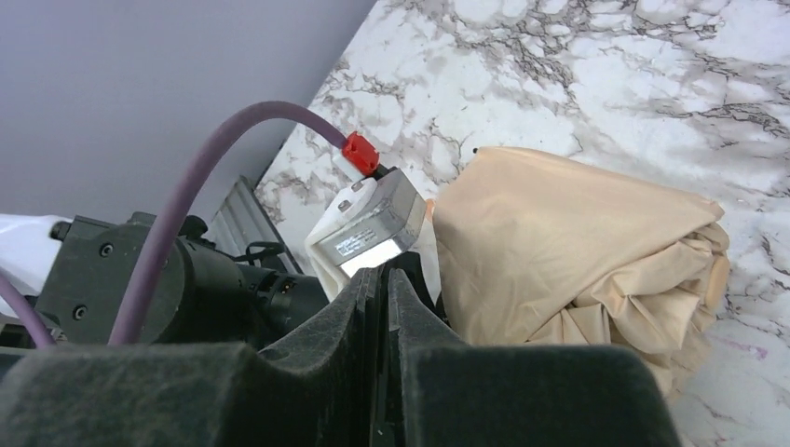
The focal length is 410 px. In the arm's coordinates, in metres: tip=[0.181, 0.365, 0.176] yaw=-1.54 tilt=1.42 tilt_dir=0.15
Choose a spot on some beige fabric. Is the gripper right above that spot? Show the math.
Beige fabric: at (582, 258)
Going straight down, the gripper lands at: (496, 325)
Error right in the picture ≈ 0.050 m
Error up in the picture ≈ 0.022 m
Picture right, in the arm's axes = (cos(yaw), sin(yaw)) = (cos(-1.54), sin(-1.54)) = (0.031, -1.000)
Picture up, in the arm's axes = (-sin(yaw), cos(yaw)) = (1.000, 0.031)
Move = error right * picture right + error up * picture up = 0.050 * (0.031, -1.000) + 0.022 * (1.000, 0.031) = (0.024, -0.049) m
New position = tip + move = (0.181, 0.365) + (0.024, -0.049) = (0.205, 0.316) m
Length of the move = sqrt(0.024^2 + (-0.049)^2) = 0.055 m
Lined up (within 0.02 m)? 0.055 >= 0.02, so no
